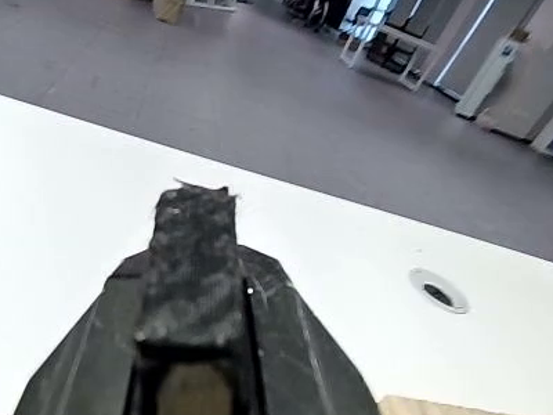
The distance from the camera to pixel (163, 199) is 84 mm.
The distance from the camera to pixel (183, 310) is 59 mm.
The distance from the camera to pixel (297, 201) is 475 mm.
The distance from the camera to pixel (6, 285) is 221 mm.
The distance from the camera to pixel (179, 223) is 77 mm.
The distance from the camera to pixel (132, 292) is 71 mm.
